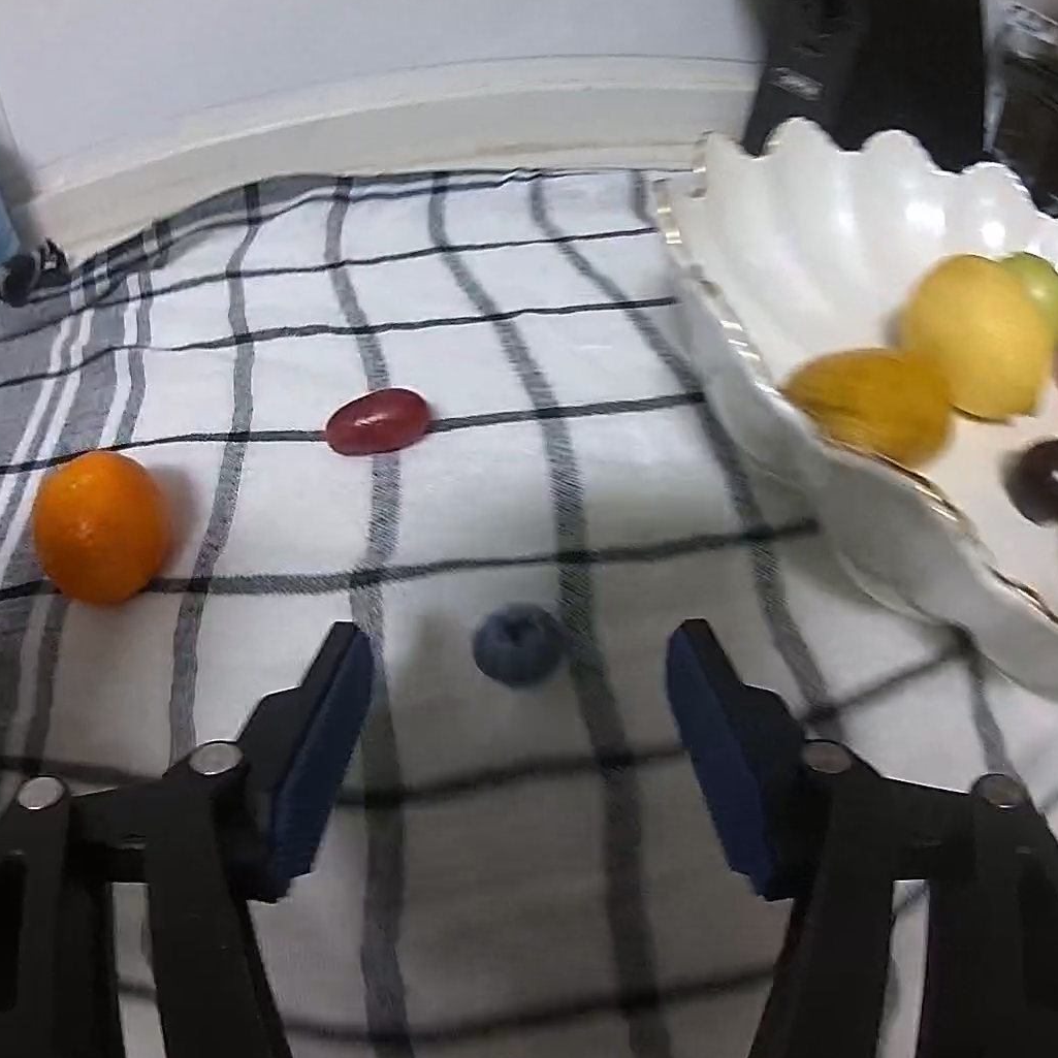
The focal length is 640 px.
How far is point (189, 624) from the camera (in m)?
0.162
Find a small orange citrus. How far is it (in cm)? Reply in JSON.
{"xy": [98, 508], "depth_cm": 15.1}
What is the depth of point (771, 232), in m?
0.238
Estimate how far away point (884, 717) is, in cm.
13.7
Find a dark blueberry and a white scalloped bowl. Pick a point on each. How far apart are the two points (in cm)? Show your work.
Dark blueberry: pixel (517, 643), depth: about 14.5 cm
White scalloped bowl: pixel (798, 248), depth: about 24.5 cm
Offset in the image plane: about 18.2 cm
Depth offset = 24.5 - 14.5 = 10.0 cm
Straight-line distance = sqrt(offset in the image plane^2 + depth offset^2) = sqrt(18.2^2 + 10.0^2) = 20.8 cm
